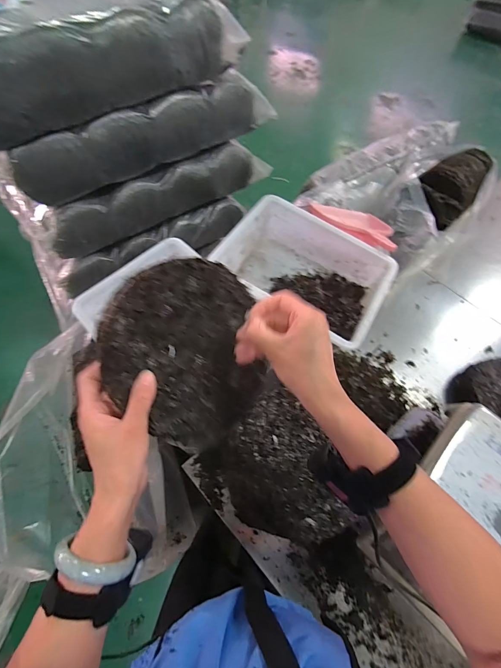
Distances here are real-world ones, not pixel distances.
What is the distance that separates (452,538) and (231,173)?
1267 millimetres

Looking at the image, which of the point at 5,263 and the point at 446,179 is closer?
the point at 446,179

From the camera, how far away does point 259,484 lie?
418mm

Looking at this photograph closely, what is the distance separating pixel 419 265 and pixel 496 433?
681mm

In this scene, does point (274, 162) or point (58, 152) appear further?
point (274, 162)

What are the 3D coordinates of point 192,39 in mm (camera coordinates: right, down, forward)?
(-156, -793, 839)

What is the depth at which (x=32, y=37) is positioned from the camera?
0.66m

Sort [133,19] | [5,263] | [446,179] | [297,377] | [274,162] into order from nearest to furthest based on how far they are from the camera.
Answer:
[297,377], [133,19], [446,179], [5,263], [274,162]

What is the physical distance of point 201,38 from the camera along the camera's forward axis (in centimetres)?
85.1

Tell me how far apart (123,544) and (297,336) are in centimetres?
26.9

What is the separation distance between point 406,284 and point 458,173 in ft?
1.54

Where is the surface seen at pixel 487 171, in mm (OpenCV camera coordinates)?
(888, -612, 1166)

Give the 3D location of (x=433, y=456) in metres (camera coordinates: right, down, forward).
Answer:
(0.318, 0.212, 0.538)

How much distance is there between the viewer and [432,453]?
1.786 feet

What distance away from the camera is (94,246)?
42.57 inches

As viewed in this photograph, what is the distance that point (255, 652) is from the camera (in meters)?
0.35

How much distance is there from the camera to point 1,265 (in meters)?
2.04

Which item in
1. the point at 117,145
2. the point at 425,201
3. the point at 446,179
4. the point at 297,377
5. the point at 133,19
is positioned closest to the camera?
the point at 297,377

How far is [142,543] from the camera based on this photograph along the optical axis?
342 mm

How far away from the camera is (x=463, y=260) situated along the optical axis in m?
1.17

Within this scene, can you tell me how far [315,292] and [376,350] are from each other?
306mm

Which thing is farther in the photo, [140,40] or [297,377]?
[140,40]

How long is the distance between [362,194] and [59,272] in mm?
1151
